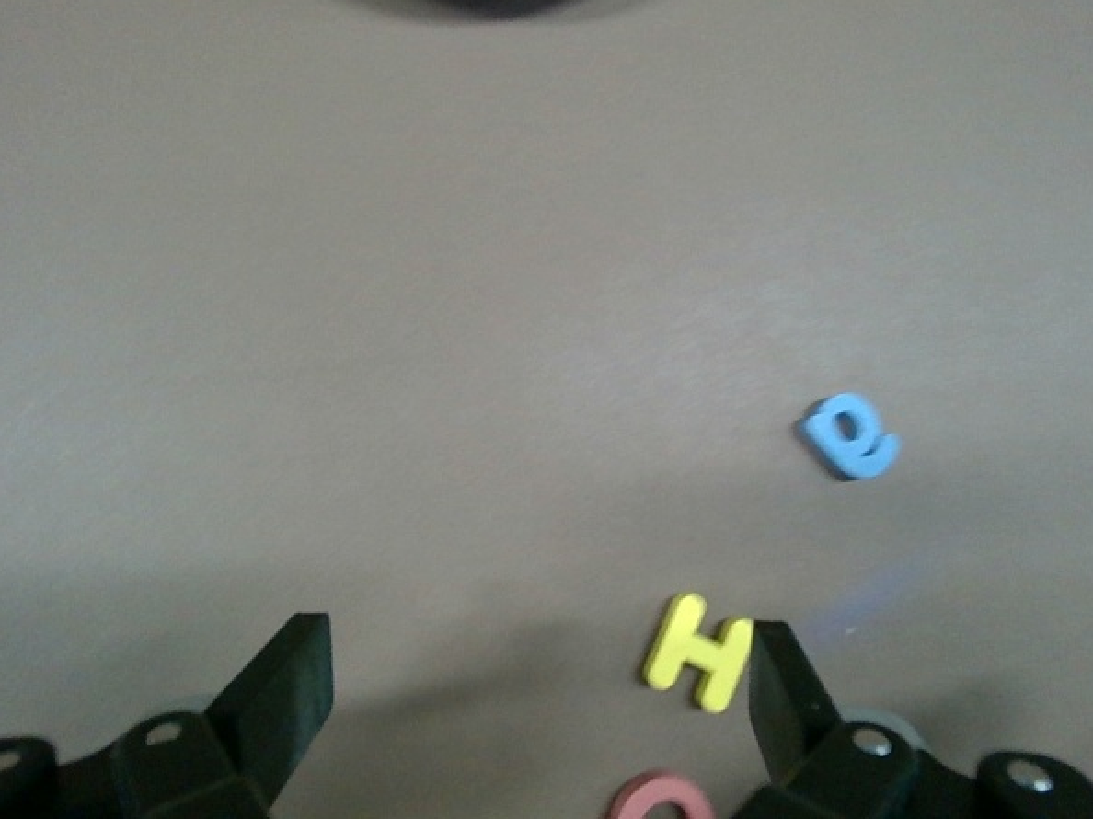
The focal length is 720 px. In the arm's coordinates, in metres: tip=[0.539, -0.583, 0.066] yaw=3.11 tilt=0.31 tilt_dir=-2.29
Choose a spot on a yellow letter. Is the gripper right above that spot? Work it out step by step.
Yellow letter: pixel (722, 654)
Going straight down, the gripper lands at: (514, 606)
Error right in the image ≈ 0.069 m
Error up in the image ≈ -0.018 m
Image right, in the arm's axes = (cos(yaw), sin(yaw)) = (cos(3.11), sin(3.11)) = (-1.000, 0.032)
Image up, in the arm's axes = (-sin(yaw), cos(yaw)) = (-0.032, -1.000)
Move = error right × image right + error up × image up = 0.069 × (-1.000, 0.032) + (-0.018) × (-0.032, -1.000) = (-0.068, 0.020) m
Goal = tip + move = (0.539, -0.583) + (-0.068, 0.020) = (0.471, -0.563) m
Length of the move = √((-0.068)² + 0.020²) = 0.071 m
Lined up (within 0.02 m)? 0.071 ≥ 0.02, so no
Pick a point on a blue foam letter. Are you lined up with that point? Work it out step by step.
Blue foam letter: pixel (858, 451)
Going straight down, the gripper lands at: (514, 606)
Error right in the image ≈ 0.123 m
Error up in the image ≈ 0.050 m
Image right, in the arm's axes = (cos(yaw), sin(yaw)) = (cos(3.11), sin(3.11)) = (-1.000, 0.032)
Image up, in the arm's axes = (-sin(yaw), cos(yaw)) = (-0.032, -1.000)
Move = error right × image right + error up × image up = 0.123 × (-1.000, 0.032) + 0.050 × (-0.032, -1.000) = (-0.125, -0.046) m
Goal = tip + move = (0.539, -0.583) + (-0.125, -0.046) = (0.414, -0.629) m
Length of the move = √((-0.125)² + (-0.046)²) = 0.133 m
Lined up (within 0.02 m)? 0.133 ≥ 0.02, so no
